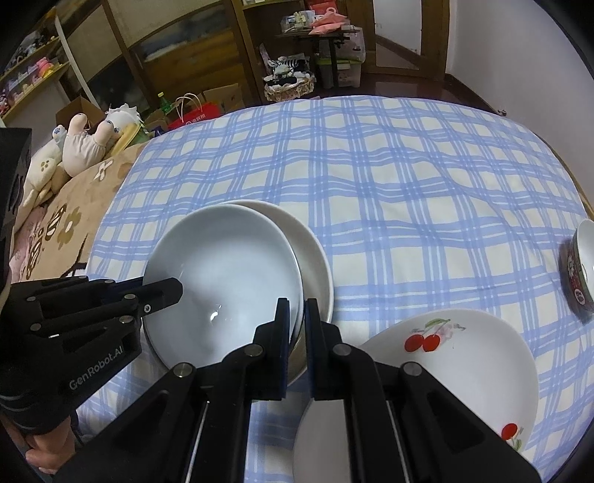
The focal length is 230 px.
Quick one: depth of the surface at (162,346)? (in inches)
4.9 in, roughly.

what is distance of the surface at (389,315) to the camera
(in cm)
It's about 16.0 cm away.

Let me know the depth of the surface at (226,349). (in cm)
Maybe 14.5 cm.

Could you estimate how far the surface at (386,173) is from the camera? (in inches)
The surface at (386,173) sits about 9.0 in away.

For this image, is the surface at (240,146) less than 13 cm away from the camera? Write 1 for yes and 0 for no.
0

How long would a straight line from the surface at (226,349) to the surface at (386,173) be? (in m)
Around 0.229 m.

